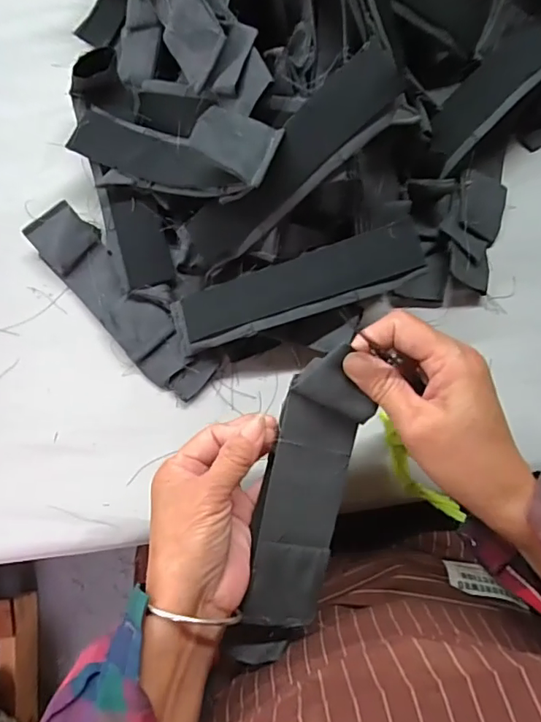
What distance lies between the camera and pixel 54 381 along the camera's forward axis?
419 mm

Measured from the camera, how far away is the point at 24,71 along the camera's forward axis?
481 mm

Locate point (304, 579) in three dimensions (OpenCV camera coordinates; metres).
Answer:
(0.021, 0.133, 0.309)

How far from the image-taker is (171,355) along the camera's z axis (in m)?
0.416

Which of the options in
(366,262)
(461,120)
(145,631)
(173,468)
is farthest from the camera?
(461,120)

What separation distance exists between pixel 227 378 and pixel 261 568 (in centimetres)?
16.2

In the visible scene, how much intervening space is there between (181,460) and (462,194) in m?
0.310

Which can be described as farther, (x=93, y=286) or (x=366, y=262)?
(x=93, y=286)

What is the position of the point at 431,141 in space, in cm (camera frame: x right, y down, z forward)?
(13.0, -17.6, 40.9)

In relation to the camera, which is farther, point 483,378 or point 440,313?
point 440,313

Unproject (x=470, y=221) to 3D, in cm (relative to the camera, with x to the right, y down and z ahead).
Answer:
(16.3, -11.3, 41.4)

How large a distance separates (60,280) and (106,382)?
0.332ft

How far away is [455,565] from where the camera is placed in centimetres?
39.3

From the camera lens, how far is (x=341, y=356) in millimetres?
290

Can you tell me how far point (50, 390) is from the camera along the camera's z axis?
1.370 feet

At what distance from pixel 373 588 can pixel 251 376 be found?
0.601 feet

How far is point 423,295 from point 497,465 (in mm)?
196

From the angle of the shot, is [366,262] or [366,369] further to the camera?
[366,262]

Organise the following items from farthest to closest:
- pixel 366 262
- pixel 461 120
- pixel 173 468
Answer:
pixel 461 120 > pixel 366 262 > pixel 173 468

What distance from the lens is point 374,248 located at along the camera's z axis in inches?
14.28

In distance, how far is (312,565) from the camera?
1.011 feet

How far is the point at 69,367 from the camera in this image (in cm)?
42.3

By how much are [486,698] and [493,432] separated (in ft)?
0.384
